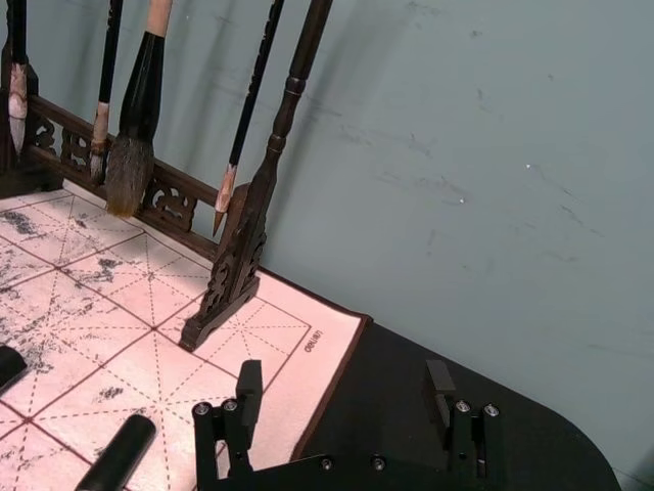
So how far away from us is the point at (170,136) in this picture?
about 428 millimeters
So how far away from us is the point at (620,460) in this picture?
about 392 millimeters
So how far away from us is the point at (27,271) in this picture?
about 311 millimeters
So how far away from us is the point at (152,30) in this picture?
about 261 millimeters
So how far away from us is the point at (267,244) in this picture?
about 431 millimeters
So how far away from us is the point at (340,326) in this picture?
about 391 millimeters
